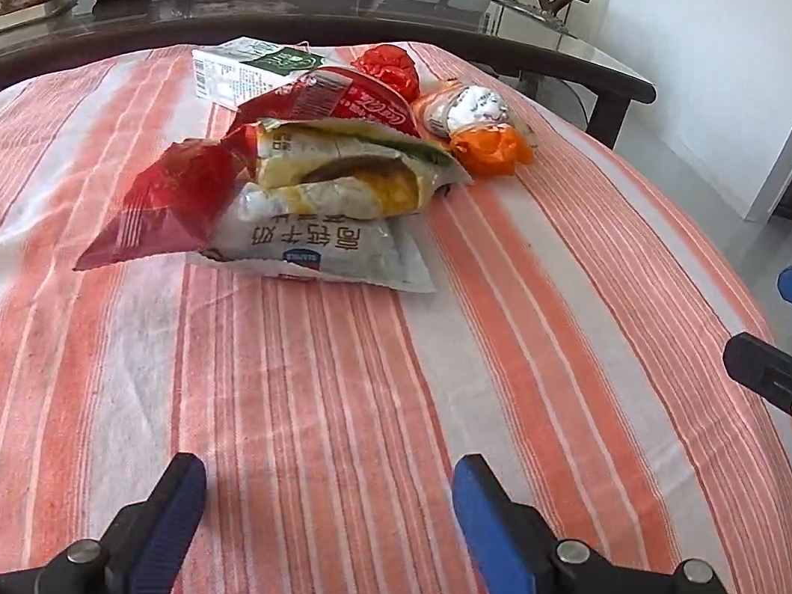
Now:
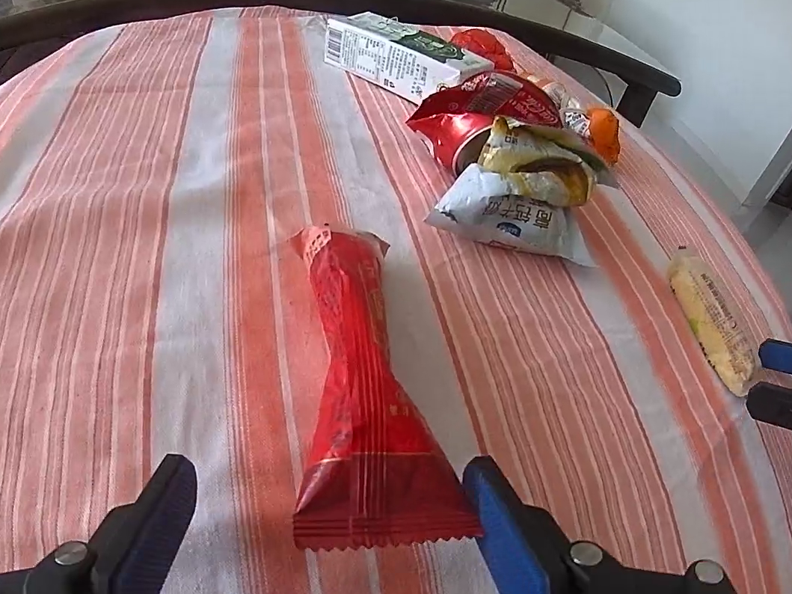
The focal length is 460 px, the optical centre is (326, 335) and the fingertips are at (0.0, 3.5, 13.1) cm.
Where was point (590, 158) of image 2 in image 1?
[426, 151]
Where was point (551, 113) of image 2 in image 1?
[396, 111]
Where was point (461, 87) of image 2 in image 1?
[276, 91]
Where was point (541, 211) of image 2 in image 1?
[343, 229]
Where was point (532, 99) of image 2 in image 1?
[367, 96]
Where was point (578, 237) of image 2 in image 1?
[414, 257]
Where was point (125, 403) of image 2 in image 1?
out of view
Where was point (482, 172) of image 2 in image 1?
[252, 191]
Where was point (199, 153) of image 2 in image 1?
[26, 206]
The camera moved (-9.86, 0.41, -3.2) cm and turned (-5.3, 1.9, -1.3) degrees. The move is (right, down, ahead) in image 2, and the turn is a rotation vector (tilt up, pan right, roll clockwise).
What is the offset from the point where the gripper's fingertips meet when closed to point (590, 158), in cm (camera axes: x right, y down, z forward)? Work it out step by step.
Match in image 1: (426, 151)
Lens distortion: too large to triangulate
Depth by eye: about 19.3 cm
Right of the camera: about 13.4 cm
Down from the camera: about -9.0 cm
Offset = (right, down, depth) - fingertips = (13.4, -9.0, 19.3) - (0.0, 3.5, 13.1) = (13.4, -12.5, 6.2) cm
Between the fingers? no
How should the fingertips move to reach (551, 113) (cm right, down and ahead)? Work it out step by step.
Match in image 1: (396, 111)
Lens distortion: too large to triangulate
Depth by eye: about 20.7 cm
Right of the camera: about 12.2 cm
Down from the camera: about -12.1 cm
Offset = (right, down, depth) - fingertips = (12.2, -12.1, 20.7) - (0.0, 3.5, 13.1) = (12.2, -15.6, 7.6) cm
Between the fingers? no
